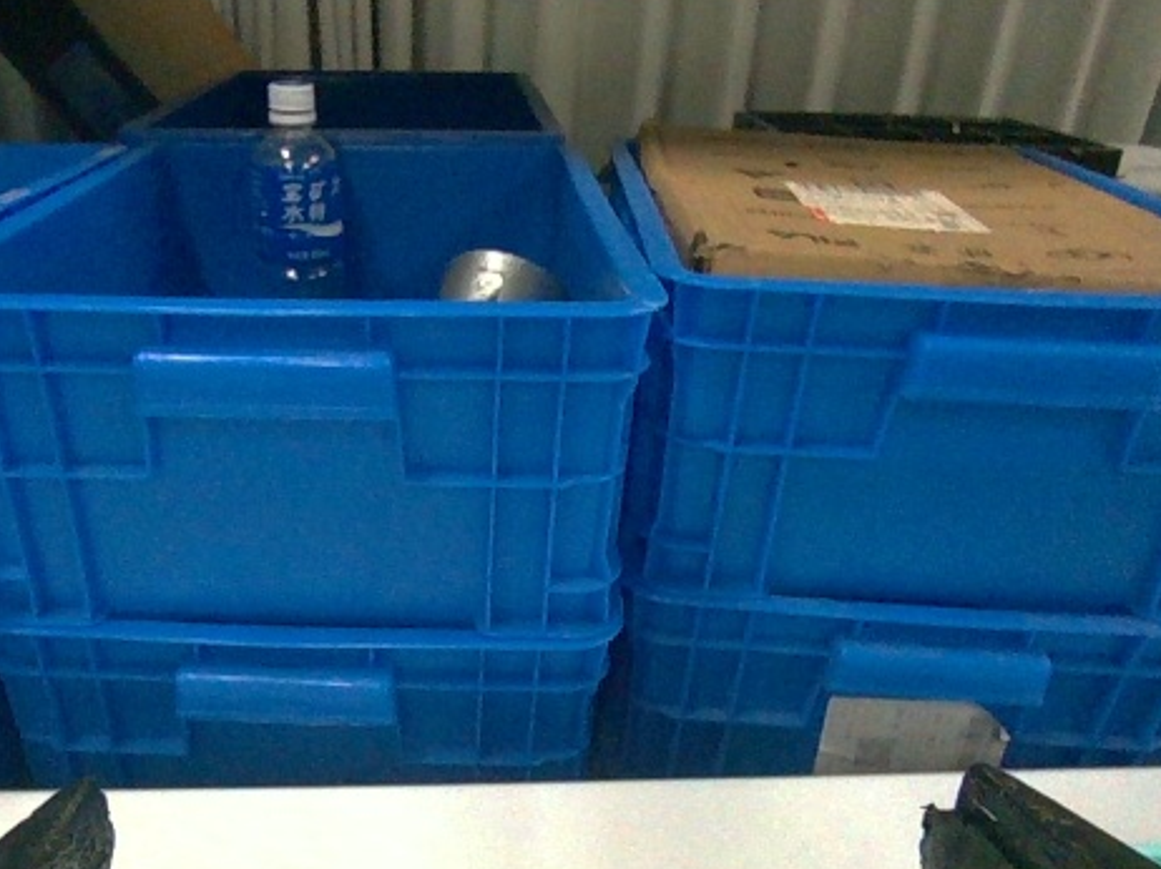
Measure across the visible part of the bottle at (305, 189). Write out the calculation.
True size ≈ 6.0 cm
Edge pixels: (252, 191), (342, 188)
Size in the image = √((342 - 252)² + (191 - 188)²) = 90 px
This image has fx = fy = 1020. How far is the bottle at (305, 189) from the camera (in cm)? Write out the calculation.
Distance from the camera = focal length · true size / size in the image = 1020 · 6.0 / 90 = 68.0 cm
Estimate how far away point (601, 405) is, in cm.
41.3
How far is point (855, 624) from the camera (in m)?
0.493
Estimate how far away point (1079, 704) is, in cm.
51.3
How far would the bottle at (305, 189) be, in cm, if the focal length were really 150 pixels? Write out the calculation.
Distance from the camera = focal length · true size / size in the image = 150 · 6.0 / 90 = 10.0 cm
